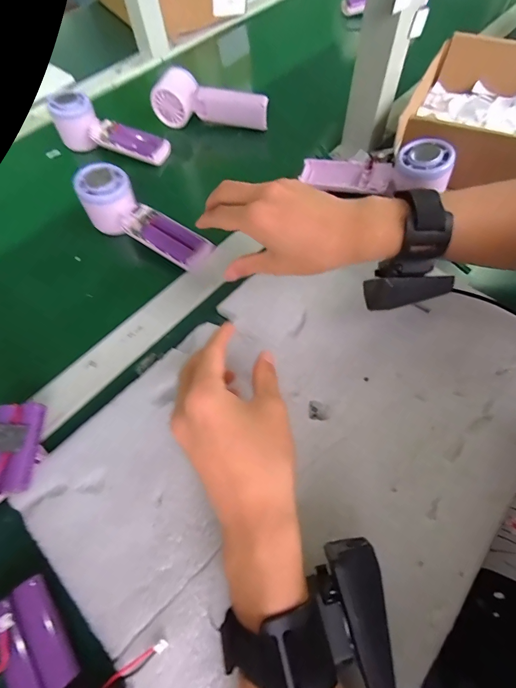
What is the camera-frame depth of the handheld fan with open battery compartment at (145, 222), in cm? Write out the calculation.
Edge pixels: (76, 172), (192, 267)
True size across the view ≈ 16.9 cm
Size in pixels = √((192 - 76)² + (267 - 172)²) = 150 px
Focal length ≈ 330 px
Distance from the camera = focal length · true size / size in pixels = 330 · 16.9 / 150 = 37.2 cm
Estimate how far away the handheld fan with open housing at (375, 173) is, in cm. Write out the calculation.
Edge pixels: (300, 173), (455, 164)
True size across the view ≈ 17.8 cm
Size in pixels = √((455 - 300)² + (173 - 164)²) = 155 px
Distance from the camera = focal length · true size / size in pixels = 330 · 17.8 / 155 = 37.9 cm
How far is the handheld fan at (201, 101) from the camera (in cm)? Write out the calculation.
Edge pixels: (149, 97), (268, 100)
True size across the view ≈ 16.6 cm
Size in pixels = √((268 - 149)² + (100 - 97)²) = 119 px
Distance from the camera = focal length · true size / size in pixels = 330 · 16.6 / 119 = 46.0 cm
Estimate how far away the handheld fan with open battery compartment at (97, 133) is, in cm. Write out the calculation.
Edge pixels: (47, 100), (163, 164)
True size across the view ≈ 18.0 cm
Size in pixels = √((163 - 47)² + (164 - 100)²) = 132 px
Distance from the camera = focal length · true size / size in pixels = 330 · 18.0 / 132 = 45.0 cm
